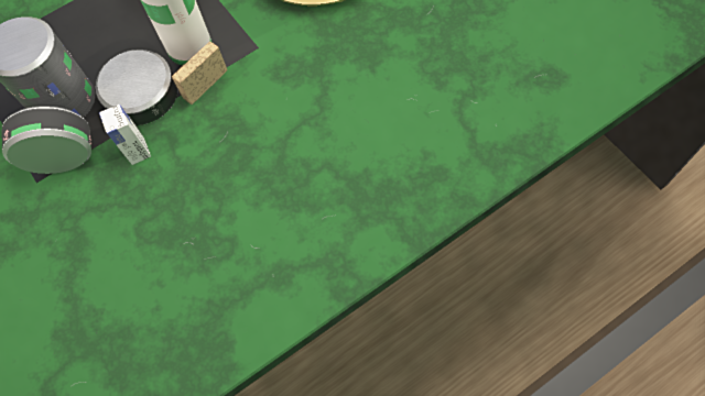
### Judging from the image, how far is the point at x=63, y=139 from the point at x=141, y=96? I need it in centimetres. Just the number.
9.7

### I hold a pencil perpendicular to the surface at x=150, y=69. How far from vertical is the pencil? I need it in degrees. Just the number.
0

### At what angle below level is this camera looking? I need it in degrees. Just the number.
66

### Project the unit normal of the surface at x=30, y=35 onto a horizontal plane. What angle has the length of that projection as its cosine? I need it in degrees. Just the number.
90

